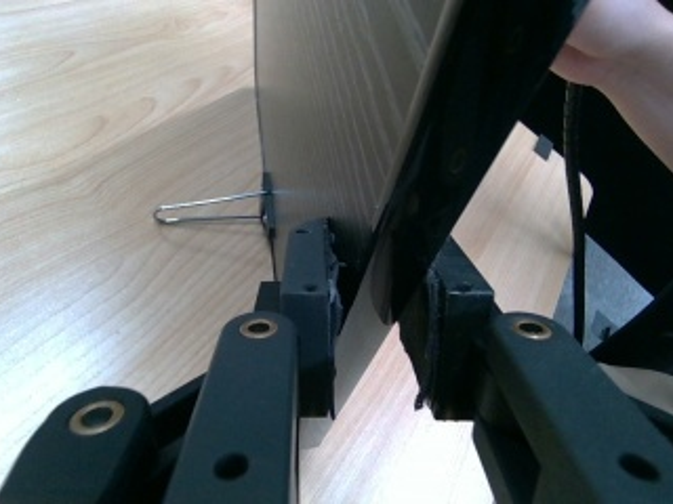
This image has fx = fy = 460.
**Work out how far the spot at pixel [488, 152] is from the camera's viewpoint. (in m) Roughly is fine.**
roughly 0.06 m

**If you measured from the camera, would the spot at pixel [596, 295] or the spot at pixel [369, 395] be closer?**
the spot at pixel [369, 395]

**farther from camera: the spot at pixel [528, 309] than the spot at pixel [205, 337]? Write 1 for yes and 0 for no.**
1

**What's the z-distance of the spot at pixel [558, 339] from the camera? (in m) Roughly is fine.**
roughly 0.07 m

